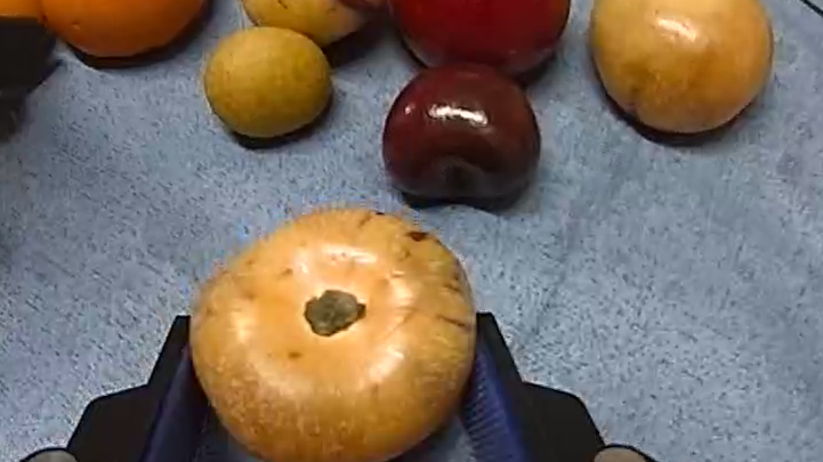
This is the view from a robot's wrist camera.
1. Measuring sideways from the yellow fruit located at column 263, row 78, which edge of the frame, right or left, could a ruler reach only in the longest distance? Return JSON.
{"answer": "right"}
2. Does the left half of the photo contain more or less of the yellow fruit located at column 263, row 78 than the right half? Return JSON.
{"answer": "more"}
